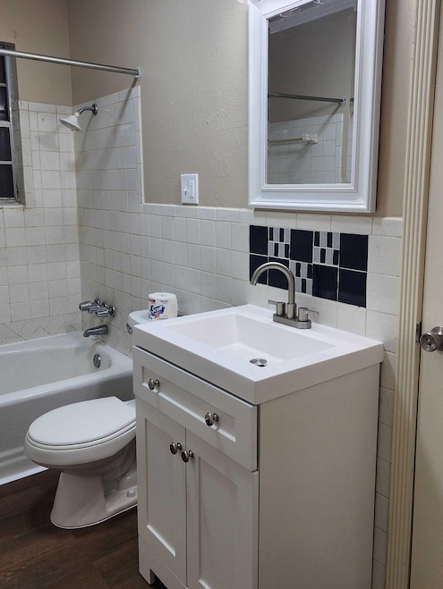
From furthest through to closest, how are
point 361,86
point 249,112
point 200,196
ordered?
point 200,196 > point 249,112 > point 361,86

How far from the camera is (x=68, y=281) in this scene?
3175mm

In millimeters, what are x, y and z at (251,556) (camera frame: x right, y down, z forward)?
(73, 635, 1229)

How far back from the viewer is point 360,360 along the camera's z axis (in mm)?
1355

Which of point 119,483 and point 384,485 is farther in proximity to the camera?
point 119,483

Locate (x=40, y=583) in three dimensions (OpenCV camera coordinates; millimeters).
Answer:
(-603, 966, 1732)

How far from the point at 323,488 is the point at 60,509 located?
1.17m

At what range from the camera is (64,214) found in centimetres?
309

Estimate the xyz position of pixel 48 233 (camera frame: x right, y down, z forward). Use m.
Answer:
(-1.05, -0.37, 3.06)

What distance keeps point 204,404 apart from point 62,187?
2.18 metres

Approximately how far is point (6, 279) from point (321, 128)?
217cm

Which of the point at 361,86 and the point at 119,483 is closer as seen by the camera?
the point at 361,86

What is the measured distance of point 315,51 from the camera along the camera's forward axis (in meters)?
1.50

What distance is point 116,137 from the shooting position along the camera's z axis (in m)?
2.59

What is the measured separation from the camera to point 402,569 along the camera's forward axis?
1432mm

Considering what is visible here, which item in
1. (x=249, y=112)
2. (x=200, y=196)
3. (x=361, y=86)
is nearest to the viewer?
(x=361, y=86)

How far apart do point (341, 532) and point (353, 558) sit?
0.40 ft

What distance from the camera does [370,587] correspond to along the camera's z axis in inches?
60.6

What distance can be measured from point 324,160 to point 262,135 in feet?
0.96

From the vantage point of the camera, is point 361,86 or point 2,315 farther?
point 2,315

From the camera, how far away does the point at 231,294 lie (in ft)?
6.49

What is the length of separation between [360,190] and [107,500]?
1610 mm

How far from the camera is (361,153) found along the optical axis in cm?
138
